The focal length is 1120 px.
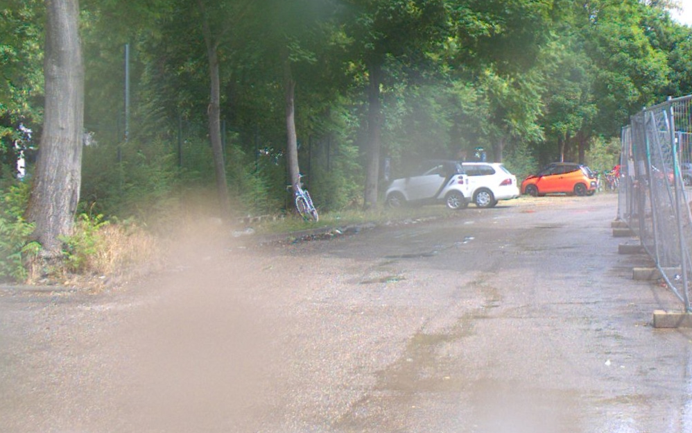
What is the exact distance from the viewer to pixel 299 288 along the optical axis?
533 inches

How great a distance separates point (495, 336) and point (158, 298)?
445 cm

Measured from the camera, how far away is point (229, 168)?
22.9m

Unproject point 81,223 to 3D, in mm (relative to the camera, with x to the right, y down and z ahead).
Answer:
(-3468, 83, 14947)

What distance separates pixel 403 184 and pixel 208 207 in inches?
570

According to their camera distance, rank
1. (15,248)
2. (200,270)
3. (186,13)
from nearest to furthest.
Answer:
(15,248) → (200,270) → (186,13)

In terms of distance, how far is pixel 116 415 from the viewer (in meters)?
6.97

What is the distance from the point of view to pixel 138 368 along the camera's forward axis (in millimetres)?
8484

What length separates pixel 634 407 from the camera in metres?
6.80

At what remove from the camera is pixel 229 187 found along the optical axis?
22522 millimetres

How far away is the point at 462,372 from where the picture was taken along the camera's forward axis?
826 cm

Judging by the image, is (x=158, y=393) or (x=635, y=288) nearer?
(x=158, y=393)

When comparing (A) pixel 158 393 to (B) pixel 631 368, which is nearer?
(A) pixel 158 393

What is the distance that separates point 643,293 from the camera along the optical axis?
40.6 feet

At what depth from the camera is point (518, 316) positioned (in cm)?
1085

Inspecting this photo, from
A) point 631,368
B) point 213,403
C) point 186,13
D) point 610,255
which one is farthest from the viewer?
point 186,13

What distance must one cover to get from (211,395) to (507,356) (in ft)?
8.44

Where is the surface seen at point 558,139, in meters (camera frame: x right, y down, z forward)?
(13.20, -4.50, 68.82)

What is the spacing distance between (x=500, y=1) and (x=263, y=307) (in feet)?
53.7

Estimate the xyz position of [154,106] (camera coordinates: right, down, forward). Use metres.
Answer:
(-3.95, -2.18, 23.40)

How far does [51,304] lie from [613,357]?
21.0 feet

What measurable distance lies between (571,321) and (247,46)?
17.5 meters

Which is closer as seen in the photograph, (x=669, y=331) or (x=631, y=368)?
(x=631, y=368)
